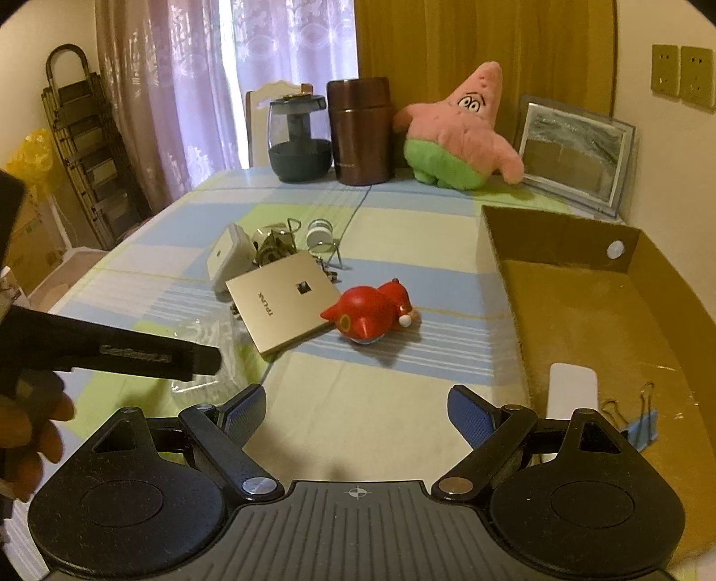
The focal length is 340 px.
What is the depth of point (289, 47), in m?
1.129
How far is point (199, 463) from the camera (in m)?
0.073
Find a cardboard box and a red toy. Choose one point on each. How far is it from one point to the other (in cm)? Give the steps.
Cardboard box: pixel (625, 317), depth ≈ 26.0 cm
Red toy: pixel (364, 313), depth ≈ 24.3 cm
Offset in the image plane ≈ 26.9 cm
Depth offset = 26.0 - 24.3 = 1.7 cm
Total distance = sqrt(offset in the image plane^2 + depth offset^2) = sqrt(26.9^2 + 1.7^2) = 27.0 cm
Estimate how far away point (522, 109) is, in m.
0.470
